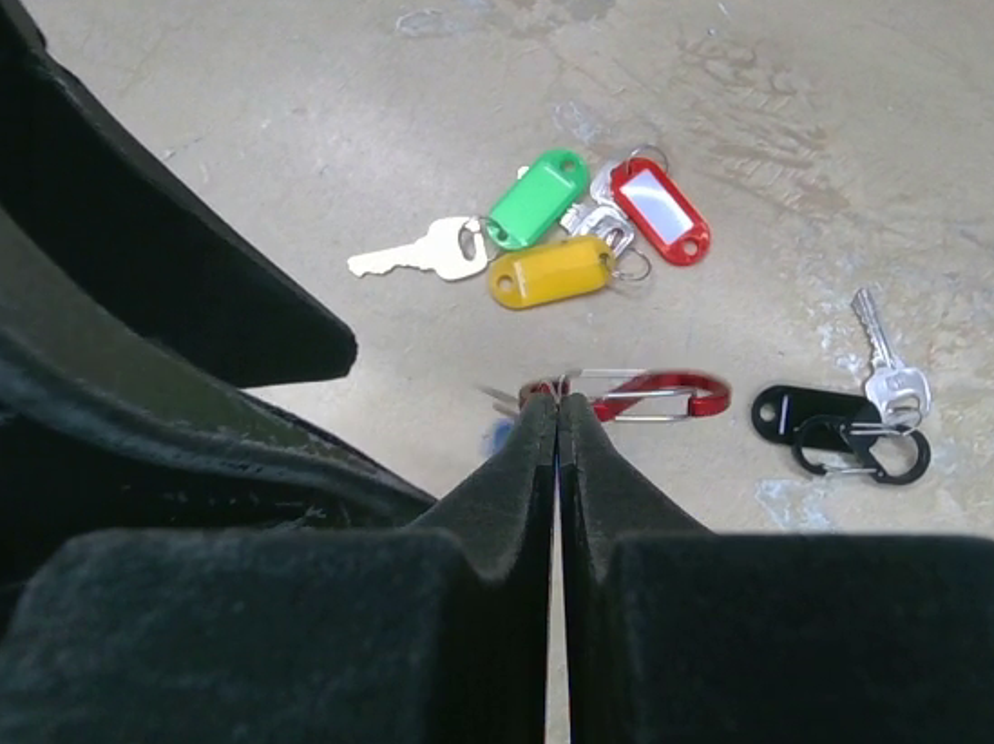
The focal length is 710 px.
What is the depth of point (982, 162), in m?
0.29
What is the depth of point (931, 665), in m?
0.03
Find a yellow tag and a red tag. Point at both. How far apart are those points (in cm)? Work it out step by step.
Yellow tag: at (544, 274), depth ~ 27.3 cm
Red tag: at (645, 192), depth ~ 28.1 cm
Gap in the image plane ~ 5.2 cm
Depth gap = 28.1 - 27.3 = 0.8 cm
Straight-line distance = sqrt(gap in the image plane**2 + depth gap**2) = sqrt(5.2**2 + 0.8**2) = 5.3 cm
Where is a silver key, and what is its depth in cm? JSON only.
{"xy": [435, 252], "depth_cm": 27.8}
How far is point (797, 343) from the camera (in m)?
0.28
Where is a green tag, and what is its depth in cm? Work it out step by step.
Position in the image: (536, 201)
Opposite edges: (497, 244), (578, 156)
Size in the image = sqrt((578 - 497)**2 + (244 - 156)**2) = 120 px
Actual size ~ 4.9 cm
Depth = focal length * actual size / size in the image = 710 * 4.9 / 120 = 29.0 cm
